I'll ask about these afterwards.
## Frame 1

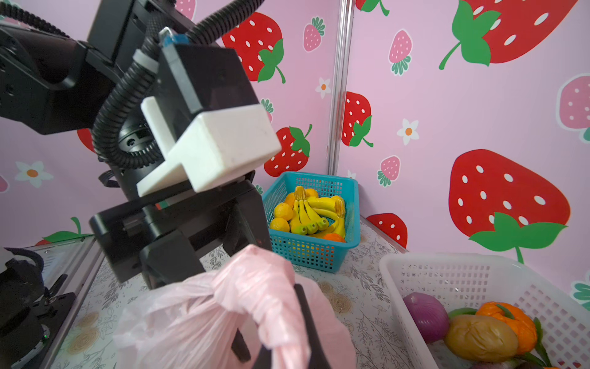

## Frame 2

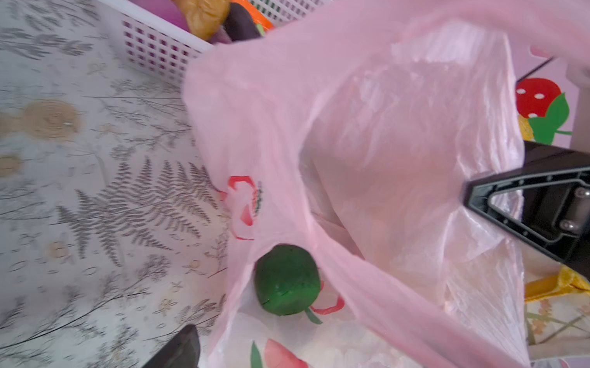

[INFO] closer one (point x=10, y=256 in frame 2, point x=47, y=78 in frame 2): Point x=10, y=256 in frame 2
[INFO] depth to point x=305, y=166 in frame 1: 80 cm
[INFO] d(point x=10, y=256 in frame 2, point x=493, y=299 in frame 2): 36 cm
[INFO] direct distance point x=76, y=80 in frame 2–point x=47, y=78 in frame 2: 2 cm
